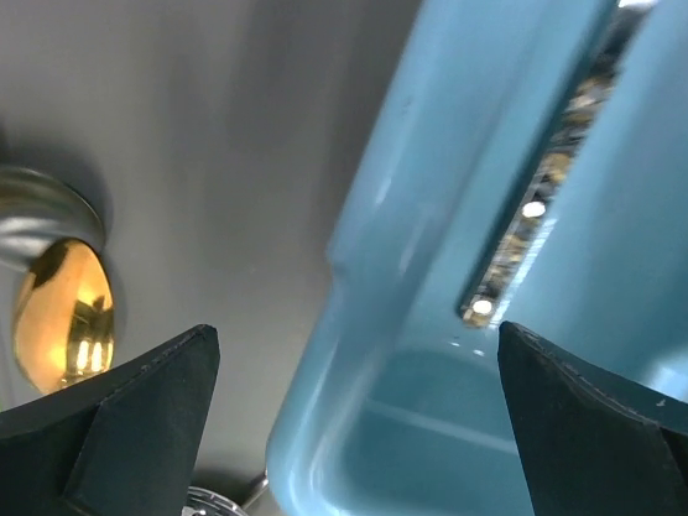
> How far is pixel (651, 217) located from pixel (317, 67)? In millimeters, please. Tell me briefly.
approx 146 millimetres
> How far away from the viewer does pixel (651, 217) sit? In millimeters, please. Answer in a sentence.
The camera is 193 millimetres from pixel (651, 217).
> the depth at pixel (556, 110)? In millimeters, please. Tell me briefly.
Somewhere near 182 millimetres.
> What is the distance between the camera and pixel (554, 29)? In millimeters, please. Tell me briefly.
About 172 millimetres from the camera.
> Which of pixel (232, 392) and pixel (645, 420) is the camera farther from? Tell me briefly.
pixel (232, 392)
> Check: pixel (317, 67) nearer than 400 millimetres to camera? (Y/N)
Y.
